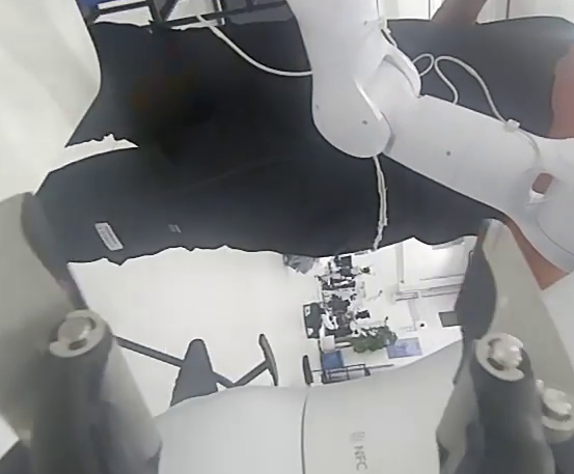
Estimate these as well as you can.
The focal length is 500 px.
[request] Judge whether pixel (479, 440) lies more than 0.1 m away from the camera.
[reply] No.
[request] Judge whether pixel (16, 57) lies more than 0.3 m away from the camera.
[reply] Yes.
[request] Judge whether pixel (490, 172) lies more than 0.22 m away from the camera.
[reply] Yes.
[request] Judge whether pixel (545, 179) lies more than 0.3 m away from the camera.
[reply] Yes.
[request] Judge whether pixel (17, 306) lies more than 0.13 m away from the camera.
[reply] No.
[request] Judge whether pixel (348, 120) lies more than 0.96 m away from the camera.
[reply] No.
[request] Let me check the distance from pixel (479, 440) to pixel (17, 400). Give it in m. No need to be exact.
[reply] 0.07
[request] What is the depth value of pixel (17, 400), in m? No need to be exact.
[reply] 0.08
